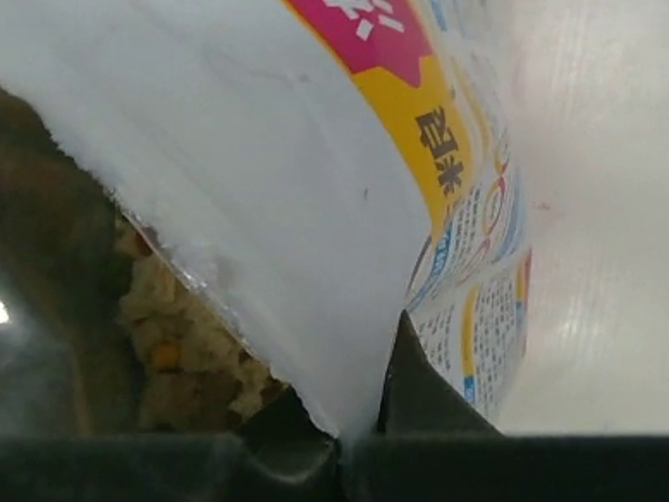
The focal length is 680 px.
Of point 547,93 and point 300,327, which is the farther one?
point 547,93

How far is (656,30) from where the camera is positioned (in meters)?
0.374

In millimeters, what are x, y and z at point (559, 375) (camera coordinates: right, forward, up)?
(145, 425, -81)

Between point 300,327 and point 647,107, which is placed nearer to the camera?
point 300,327

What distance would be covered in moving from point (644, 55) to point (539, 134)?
0.252 feet

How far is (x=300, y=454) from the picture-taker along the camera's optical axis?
7.2 cm

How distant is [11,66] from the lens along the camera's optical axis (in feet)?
0.312

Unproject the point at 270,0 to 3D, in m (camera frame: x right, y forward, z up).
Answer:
(-0.012, 0.124, 0.046)

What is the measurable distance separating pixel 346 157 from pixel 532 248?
309mm

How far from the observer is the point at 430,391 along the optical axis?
95mm

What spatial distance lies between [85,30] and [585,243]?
35.9 cm

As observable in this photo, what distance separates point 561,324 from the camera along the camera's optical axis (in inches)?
16.45

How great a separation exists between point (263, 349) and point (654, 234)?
36.7 cm

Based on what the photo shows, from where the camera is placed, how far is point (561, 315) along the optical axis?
417 millimetres

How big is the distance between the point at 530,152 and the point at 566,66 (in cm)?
5.5

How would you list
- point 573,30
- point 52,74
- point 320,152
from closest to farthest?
point 52,74
point 320,152
point 573,30

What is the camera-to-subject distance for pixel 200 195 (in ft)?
0.336

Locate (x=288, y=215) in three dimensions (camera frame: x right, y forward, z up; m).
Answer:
(-0.007, 0.113, 0.006)

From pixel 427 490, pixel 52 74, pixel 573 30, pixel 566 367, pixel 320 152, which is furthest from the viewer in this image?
pixel 566 367

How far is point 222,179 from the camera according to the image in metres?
0.107

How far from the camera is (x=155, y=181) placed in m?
0.098
